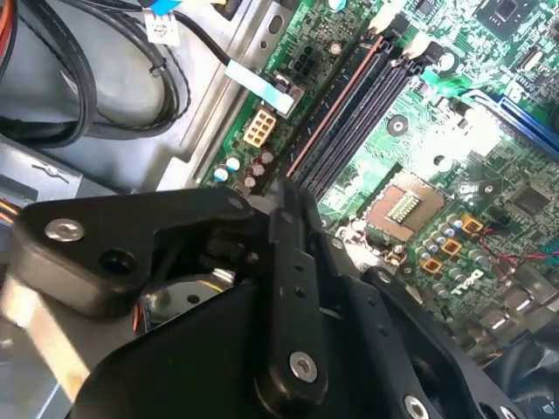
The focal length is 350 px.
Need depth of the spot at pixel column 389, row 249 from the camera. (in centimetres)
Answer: 23.2 cm
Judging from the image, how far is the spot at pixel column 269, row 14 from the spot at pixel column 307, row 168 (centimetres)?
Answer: 8.4 cm
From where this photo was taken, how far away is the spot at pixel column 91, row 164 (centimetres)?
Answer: 21.7 cm
